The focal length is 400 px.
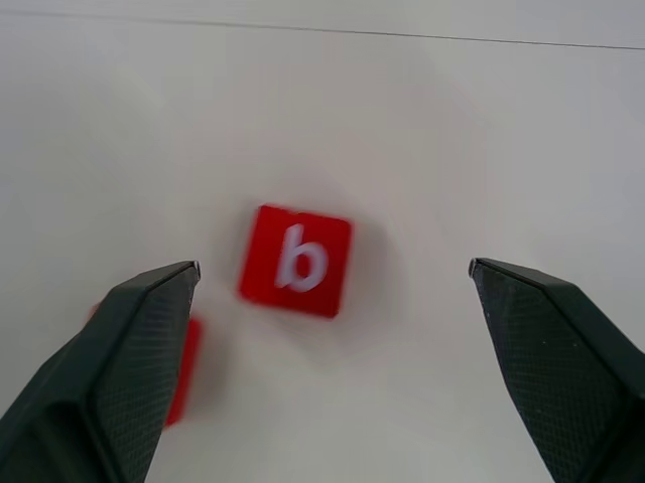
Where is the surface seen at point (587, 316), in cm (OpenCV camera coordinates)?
(4.7, 1.3, 6.8)

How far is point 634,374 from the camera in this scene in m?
0.058

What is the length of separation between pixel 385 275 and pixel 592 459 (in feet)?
0.264

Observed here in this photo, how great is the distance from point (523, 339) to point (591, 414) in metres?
0.018

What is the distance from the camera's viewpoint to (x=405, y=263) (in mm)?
138

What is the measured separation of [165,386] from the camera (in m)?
0.079

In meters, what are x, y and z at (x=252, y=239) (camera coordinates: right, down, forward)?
(-0.020, 0.000, 0.127)

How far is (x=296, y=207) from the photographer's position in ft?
0.473

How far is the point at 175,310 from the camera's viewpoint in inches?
3.40

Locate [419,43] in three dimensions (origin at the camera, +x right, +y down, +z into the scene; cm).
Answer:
(4.6, -8.8, 17.5)

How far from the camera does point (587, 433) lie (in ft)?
0.204

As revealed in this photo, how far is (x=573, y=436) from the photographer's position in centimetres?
6.4

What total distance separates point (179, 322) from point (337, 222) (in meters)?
0.059

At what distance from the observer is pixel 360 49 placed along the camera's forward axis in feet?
0.567

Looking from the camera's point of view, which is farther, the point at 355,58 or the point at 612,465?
the point at 355,58

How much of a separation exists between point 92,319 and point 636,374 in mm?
87

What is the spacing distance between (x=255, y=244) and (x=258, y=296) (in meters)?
0.017

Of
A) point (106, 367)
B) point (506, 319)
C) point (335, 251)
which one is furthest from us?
point (335, 251)

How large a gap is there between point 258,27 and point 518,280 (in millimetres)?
152

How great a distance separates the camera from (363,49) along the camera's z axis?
173mm

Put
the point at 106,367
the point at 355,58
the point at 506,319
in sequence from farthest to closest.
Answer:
the point at 355,58 > the point at 506,319 > the point at 106,367

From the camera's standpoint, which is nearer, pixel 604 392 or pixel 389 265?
pixel 604 392

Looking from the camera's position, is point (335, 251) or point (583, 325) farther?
point (335, 251)
